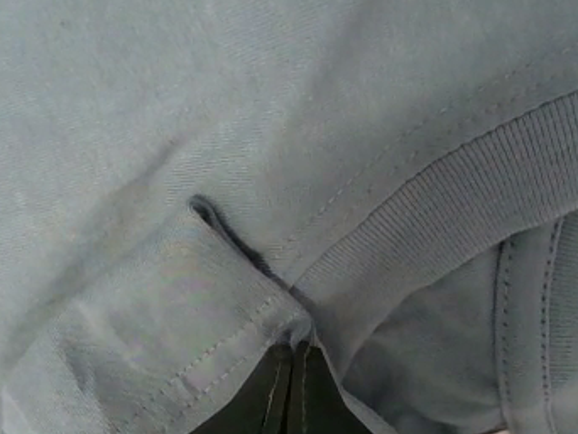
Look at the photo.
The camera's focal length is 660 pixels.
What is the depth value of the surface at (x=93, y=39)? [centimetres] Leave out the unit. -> 13.2
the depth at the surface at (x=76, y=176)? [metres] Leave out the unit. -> 0.143
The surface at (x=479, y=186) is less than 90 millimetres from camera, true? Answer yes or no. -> No
